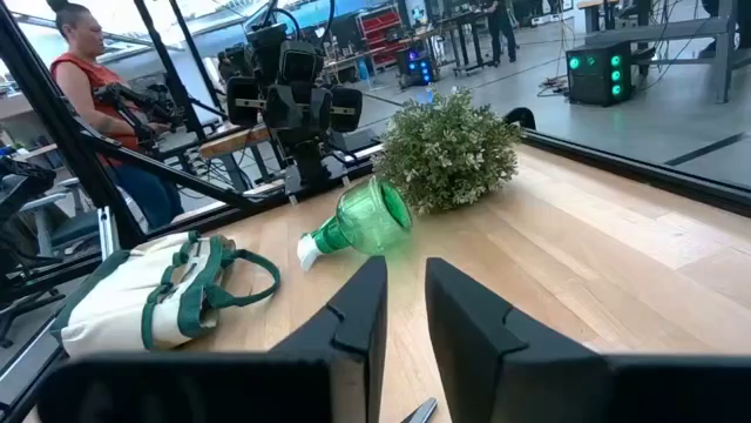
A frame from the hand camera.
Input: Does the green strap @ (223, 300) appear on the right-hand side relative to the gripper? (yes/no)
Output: No
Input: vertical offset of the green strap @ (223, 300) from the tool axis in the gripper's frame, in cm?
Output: 18.2cm down
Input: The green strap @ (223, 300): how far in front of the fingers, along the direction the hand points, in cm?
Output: 25.8cm
